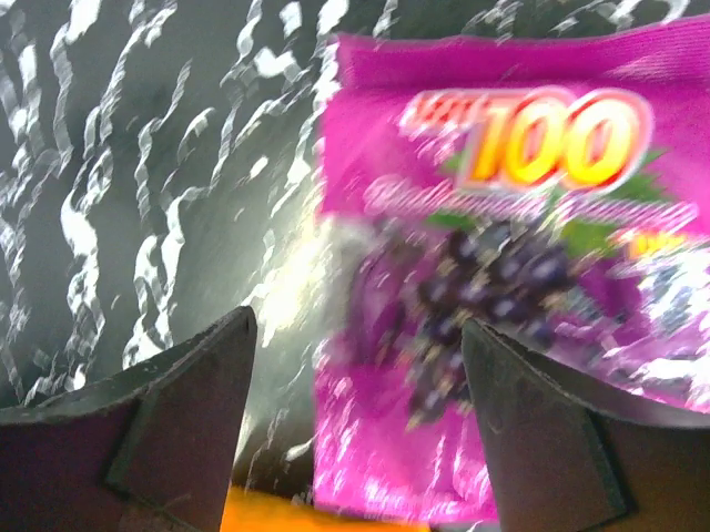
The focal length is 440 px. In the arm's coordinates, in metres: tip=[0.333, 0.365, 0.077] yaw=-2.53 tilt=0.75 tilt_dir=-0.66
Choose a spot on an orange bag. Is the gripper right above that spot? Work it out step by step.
Orange bag: at (250, 510)
Going straight down, the gripper lands at: (357, 324)
Error right in the picture ≈ -0.074 m
Error up in the picture ≈ -0.121 m
Picture right, in the arm's axes = (cos(yaw), sin(yaw)) = (cos(-2.53), sin(-2.53)) = (-0.819, -0.574)
Picture up, in the arm's axes = (-sin(yaw), cos(yaw)) = (0.574, -0.819)
Move = error right × picture right + error up × picture up = -0.074 × (-0.819, -0.574) + (-0.121) × (0.574, -0.819) = (-0.009, 0.142) m
Target = tip + move = (0.333, 0.365) + (-0.009, 0.142) = (0.324, 0.507) m
Length of the move = √((-0.009)² + 0.142²) = 0.142 m
Lined up (within 0.02 m)? 0.142 ≥ 0.02, so no
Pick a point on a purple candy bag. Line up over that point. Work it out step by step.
Purple candy bag: at (518, 183)
Going straight down, the gripper lands at: (357, 324)
Error right in the picture ≈ 0.051 m
Error up in the picture ≈ 0.047 m
Picture right, in the arm's axes = (cos(yaw), sin(yaw)) = (cos(-2.53), sin(-2.53)) = (-0.819, -0.574)
Picture up, in the arm's axes = (-sin(yaw), cos(yaw)) = (0.574, -0.819)
Move = error right × picture right + error up × picture up = 0.051 × (-0.819, -0.574) + 0.047 × (0.574, -0.819) = (-0.015, -0.068) m
Target = tip + move = (0.333, 0.365) + (-0.015, -0.068) = (0.318, 0.297) m
Length of the move = √((-0.015)² + (-0.068)²) = 0.070 m
Lined up already (within 0.02 m)? 0.070 ≥ 0.02, so no
